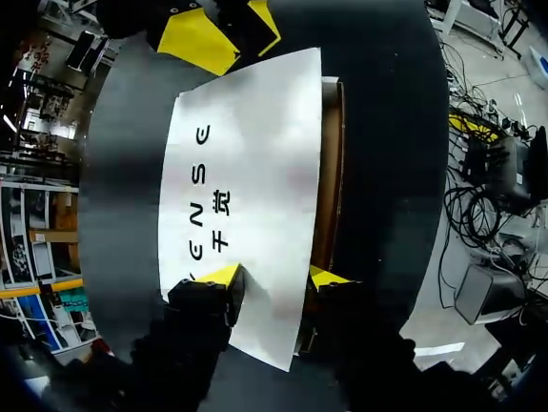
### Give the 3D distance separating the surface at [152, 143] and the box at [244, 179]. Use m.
roughly 0.192 meters

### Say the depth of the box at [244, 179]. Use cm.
Roughly 10.2 centimeters.

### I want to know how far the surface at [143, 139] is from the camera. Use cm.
Its depth is about 22.2 centimeters.

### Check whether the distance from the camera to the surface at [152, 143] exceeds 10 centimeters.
Yes.

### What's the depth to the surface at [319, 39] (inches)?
I'd estimate 5.7 inches.

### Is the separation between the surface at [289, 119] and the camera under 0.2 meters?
Yes.

